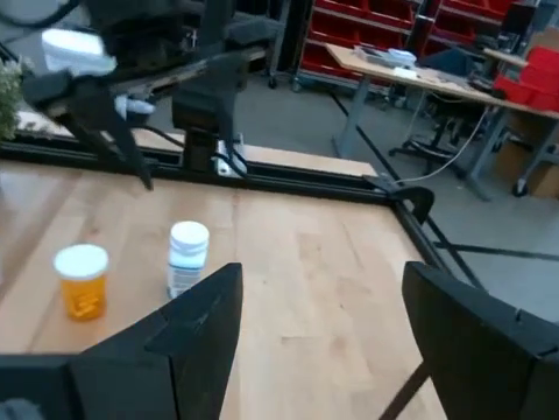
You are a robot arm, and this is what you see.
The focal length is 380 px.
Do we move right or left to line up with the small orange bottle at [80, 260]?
left
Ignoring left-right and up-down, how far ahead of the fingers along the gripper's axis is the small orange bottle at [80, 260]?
approx. 216 mm
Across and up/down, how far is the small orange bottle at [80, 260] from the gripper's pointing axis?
202 mm left; 110 mm down
